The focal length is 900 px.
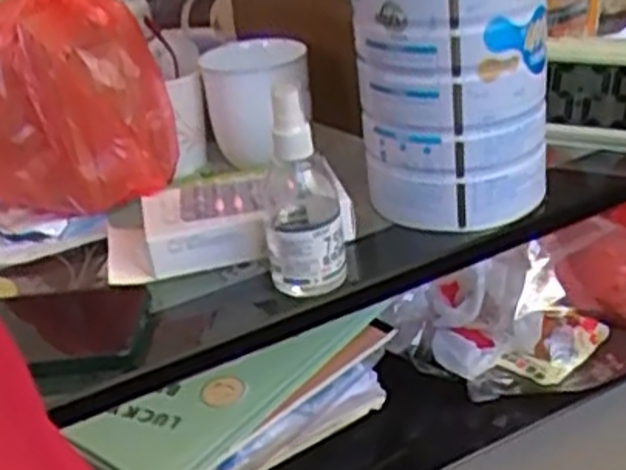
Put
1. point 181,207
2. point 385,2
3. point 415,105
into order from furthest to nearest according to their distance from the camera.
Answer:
point 181,207, point 415,105, point 385,2

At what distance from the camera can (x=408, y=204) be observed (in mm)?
558

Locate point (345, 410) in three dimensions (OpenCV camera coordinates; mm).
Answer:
(27, 144, 735)

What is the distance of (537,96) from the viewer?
52.9 centimetres

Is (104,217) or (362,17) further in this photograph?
(104,217)

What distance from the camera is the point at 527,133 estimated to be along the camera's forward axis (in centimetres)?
54.2

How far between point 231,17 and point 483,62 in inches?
13.44

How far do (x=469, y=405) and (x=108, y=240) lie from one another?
13.44 inches

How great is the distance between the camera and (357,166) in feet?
2.17

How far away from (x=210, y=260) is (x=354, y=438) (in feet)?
0.90

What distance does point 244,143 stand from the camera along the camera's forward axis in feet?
2.09

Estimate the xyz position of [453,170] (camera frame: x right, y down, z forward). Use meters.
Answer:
(0.087, -0.040, 0.549)

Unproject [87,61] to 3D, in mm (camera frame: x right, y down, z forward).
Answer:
(-141, -108, 569)

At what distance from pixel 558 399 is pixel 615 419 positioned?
0.650 feet

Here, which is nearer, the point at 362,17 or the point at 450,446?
the point at 362,17

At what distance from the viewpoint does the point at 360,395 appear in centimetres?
74.4

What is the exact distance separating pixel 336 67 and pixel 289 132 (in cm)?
16.4

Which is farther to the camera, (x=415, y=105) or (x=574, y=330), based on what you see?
(x=574, y=330)

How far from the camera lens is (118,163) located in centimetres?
59.3

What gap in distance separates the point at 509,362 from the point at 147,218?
13.12 inches

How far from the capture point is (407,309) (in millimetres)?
763

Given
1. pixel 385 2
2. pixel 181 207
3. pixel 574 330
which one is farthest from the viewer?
pixel 574 330

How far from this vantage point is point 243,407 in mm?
668
